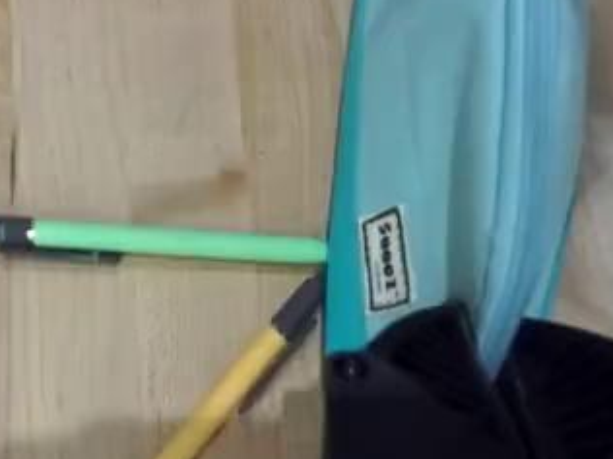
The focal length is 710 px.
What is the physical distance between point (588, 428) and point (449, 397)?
0.030 metres

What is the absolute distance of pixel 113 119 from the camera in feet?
0.954

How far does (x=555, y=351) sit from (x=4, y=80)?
0.785 feet

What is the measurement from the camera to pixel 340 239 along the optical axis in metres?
0.253

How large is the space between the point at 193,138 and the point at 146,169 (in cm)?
2.3

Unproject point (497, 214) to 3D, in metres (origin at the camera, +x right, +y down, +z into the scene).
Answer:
(0.050, -0.004, 0.185)

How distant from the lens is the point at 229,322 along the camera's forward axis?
263 mm

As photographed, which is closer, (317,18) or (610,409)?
(610,409)

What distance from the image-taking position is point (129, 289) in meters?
0.265

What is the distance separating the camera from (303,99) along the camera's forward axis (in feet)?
0.980

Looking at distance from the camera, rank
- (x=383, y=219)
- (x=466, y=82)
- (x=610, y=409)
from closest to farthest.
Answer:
(x=610, y=409) < (x=466, y=82) < (x=383, y=219)

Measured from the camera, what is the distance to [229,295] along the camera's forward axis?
26.7cm

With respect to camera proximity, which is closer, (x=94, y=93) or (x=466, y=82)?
(x=466, y=82)

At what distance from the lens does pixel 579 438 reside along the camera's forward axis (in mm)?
144

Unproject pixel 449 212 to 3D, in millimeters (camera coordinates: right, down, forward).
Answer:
(40, -5, 201)

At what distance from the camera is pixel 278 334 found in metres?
0.254

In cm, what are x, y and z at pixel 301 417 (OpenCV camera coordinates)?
(-0.2, 6.8, 25.2)

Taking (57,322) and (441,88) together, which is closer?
(441,88)

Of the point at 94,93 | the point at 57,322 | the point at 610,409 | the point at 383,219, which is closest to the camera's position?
the point at 610,409

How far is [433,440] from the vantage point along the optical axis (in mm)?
136

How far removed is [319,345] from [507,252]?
0.100 m

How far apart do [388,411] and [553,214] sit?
0.076 m

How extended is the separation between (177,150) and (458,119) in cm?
12.7
